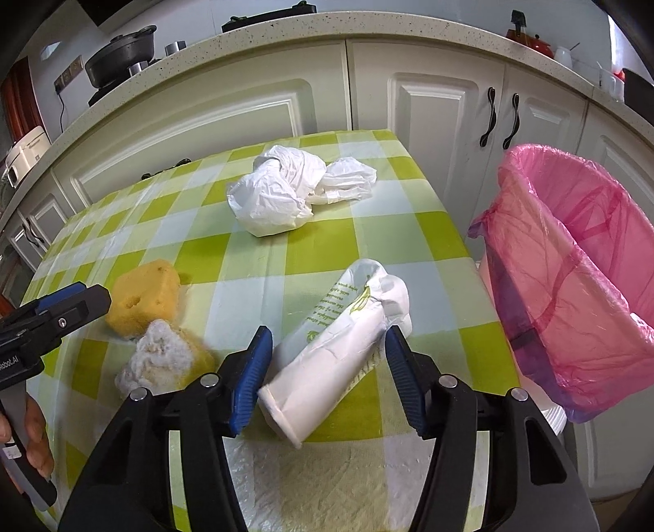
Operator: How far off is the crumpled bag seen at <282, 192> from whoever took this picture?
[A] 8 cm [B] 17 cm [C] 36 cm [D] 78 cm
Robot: B
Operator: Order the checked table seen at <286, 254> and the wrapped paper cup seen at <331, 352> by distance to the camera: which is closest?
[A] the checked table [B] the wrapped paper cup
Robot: B
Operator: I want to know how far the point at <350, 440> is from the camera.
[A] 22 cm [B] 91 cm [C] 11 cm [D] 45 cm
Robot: C
